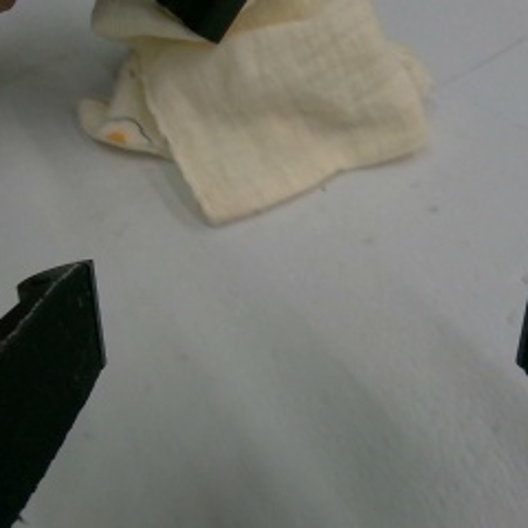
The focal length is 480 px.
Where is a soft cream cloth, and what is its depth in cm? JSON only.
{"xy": [280, 106], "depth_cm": 19.8}
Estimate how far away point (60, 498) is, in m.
0.124
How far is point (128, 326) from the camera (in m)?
0.157
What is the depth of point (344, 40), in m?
0.192
